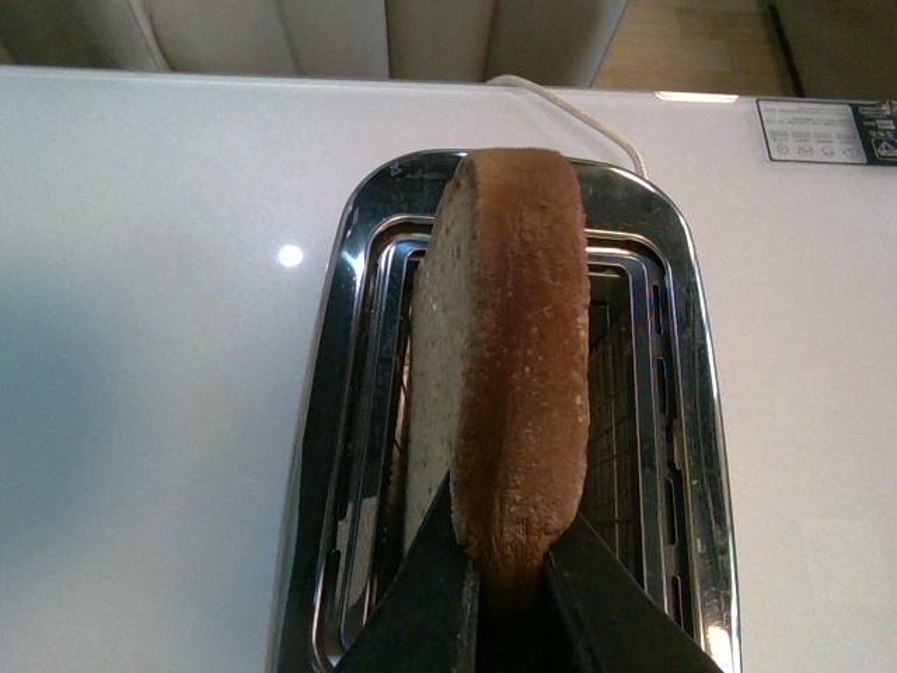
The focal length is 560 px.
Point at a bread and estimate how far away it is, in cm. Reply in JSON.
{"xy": [499, 304], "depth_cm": 7.5}
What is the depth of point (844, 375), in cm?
43.2
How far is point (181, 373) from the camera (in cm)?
40.7
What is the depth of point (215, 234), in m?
0.455
